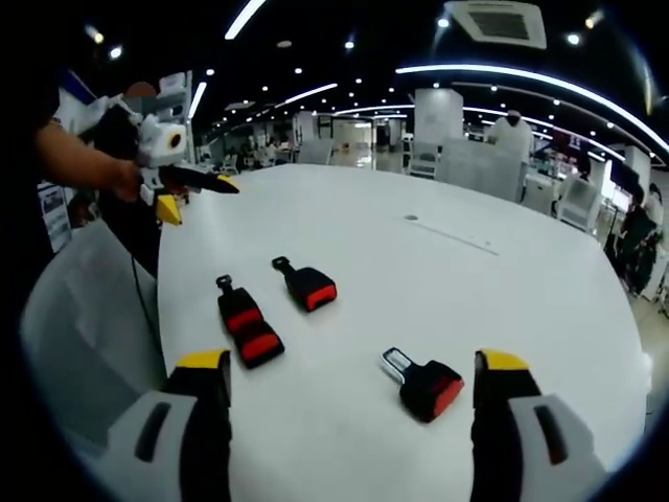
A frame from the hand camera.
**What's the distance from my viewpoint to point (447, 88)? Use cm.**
345.0

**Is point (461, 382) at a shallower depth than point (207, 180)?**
yep

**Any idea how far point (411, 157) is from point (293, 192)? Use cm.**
265.2

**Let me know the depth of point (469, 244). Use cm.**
43.9

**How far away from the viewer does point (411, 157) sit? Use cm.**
289.1

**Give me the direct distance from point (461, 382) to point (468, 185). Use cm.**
102.4

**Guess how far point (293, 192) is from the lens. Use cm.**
84.3

